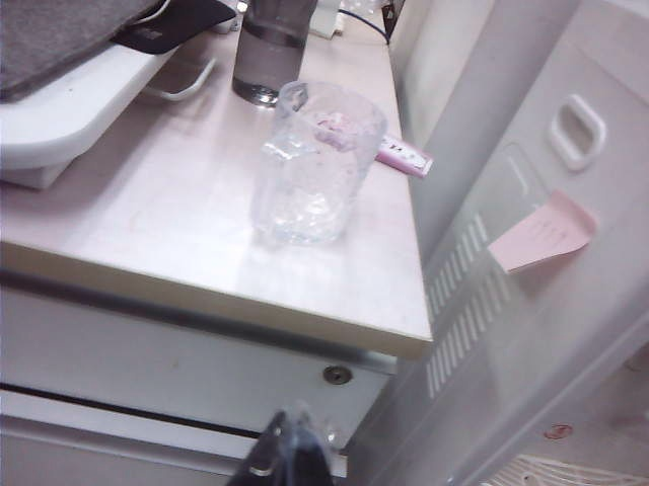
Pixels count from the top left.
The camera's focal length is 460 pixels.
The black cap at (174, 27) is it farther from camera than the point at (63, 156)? yes
